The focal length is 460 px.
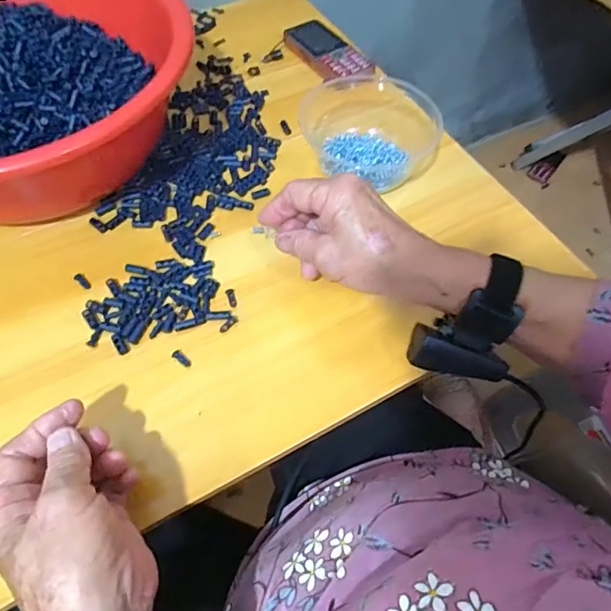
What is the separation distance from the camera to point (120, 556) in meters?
0.24

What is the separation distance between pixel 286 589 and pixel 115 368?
0.687 feet

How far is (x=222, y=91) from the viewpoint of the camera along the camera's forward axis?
1.829ft

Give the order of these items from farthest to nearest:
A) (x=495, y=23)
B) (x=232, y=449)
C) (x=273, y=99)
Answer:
(x=495, y=23) → (x=273, y=99) → (x=232, y=449)

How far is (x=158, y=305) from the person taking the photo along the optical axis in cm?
40.2

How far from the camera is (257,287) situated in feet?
1.36

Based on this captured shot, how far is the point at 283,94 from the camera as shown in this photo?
1.842 ft

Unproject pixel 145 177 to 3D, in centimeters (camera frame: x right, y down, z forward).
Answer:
(-16.6, -13.3, 48.2)

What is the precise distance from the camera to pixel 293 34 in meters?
0.61

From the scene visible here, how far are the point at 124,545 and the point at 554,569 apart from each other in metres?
0.22

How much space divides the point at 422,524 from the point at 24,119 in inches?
20.82

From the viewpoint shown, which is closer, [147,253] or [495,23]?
[147,253]

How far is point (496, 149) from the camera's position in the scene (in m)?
1.24

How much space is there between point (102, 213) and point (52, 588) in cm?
33.3

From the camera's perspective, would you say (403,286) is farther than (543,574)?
Yes

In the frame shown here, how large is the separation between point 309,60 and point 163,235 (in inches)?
12.59

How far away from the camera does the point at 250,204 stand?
464mm

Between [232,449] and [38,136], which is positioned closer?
[232,449]

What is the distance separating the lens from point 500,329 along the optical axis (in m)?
0.31

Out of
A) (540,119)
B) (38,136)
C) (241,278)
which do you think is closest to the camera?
(241,278)

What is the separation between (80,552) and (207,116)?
1.497 feet

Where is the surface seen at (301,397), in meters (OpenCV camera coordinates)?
(-0.003, 0.076, 0.385)

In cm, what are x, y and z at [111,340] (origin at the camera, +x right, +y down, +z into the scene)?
(-16.1, 2.9, 38.5)
